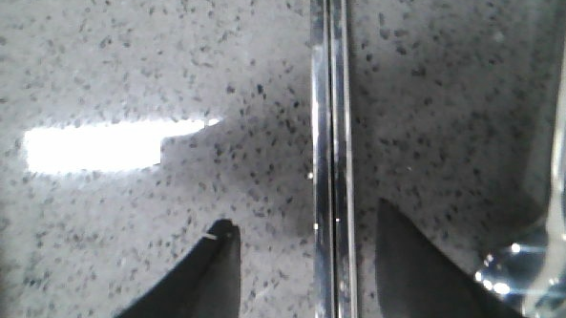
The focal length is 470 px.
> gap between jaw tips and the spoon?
Right now, the spoon is 8 centimetres from the gripper tips.
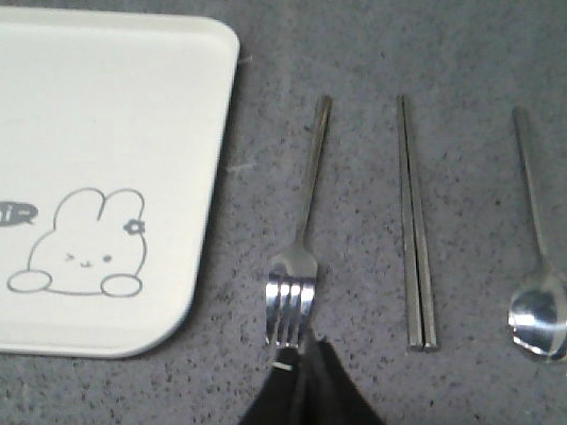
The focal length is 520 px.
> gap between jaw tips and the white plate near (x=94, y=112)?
Right now, the white plate is 29 centimetres from the gripper tips.
